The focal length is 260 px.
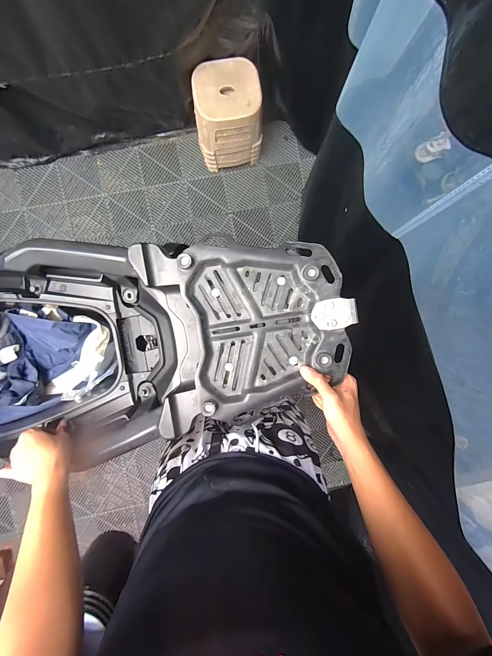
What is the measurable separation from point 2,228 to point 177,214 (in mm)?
865

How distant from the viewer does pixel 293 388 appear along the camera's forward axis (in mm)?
412

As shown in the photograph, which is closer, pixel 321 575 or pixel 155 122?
pixel 321 575

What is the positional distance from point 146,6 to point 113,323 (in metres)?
0.962

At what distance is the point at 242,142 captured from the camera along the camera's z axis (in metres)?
1.165

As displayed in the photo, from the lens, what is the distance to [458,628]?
274 mm

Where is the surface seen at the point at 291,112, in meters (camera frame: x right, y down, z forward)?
(0.190, -0.911, 1.111)

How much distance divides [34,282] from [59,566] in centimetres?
48.4

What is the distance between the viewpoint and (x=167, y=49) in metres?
0.907

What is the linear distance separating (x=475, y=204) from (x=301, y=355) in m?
0.442

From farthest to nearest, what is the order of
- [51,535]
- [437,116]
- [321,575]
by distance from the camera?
[437,116], [51,535], [321,575]

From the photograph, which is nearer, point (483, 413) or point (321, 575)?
point (321, 575)

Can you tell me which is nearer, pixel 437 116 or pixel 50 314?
pixel 437 116

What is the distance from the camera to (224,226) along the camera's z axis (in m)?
1.358

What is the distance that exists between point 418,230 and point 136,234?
1.238 meters

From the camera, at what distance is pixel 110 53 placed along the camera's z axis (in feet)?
2.773

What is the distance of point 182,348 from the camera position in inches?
18.17

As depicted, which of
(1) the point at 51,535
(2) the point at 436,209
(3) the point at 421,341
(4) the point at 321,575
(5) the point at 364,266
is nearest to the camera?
(4) the point at 321,575

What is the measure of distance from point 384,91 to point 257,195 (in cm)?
86.4

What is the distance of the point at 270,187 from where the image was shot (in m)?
1.365

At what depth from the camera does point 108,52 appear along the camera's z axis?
2.762 ft

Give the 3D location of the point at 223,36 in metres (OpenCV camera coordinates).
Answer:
(-0.081, -1.031, 0.930)

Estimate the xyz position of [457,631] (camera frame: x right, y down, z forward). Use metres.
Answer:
(0.220, 0.315, 0.273)
